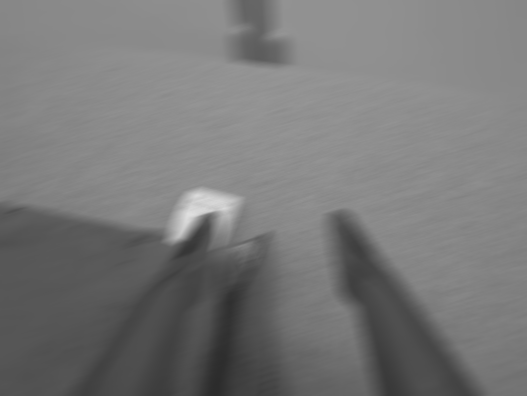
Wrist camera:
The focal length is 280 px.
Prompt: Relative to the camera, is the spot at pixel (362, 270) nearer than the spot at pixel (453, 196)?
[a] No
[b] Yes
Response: [b]

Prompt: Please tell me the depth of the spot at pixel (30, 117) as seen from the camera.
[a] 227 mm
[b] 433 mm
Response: [a]

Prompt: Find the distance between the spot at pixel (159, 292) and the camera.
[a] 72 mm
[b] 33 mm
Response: [a]

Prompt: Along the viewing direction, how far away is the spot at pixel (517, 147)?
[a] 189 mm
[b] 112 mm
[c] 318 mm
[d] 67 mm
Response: [a]

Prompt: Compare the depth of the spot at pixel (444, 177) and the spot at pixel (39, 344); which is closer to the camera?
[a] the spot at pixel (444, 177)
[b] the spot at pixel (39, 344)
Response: [b]

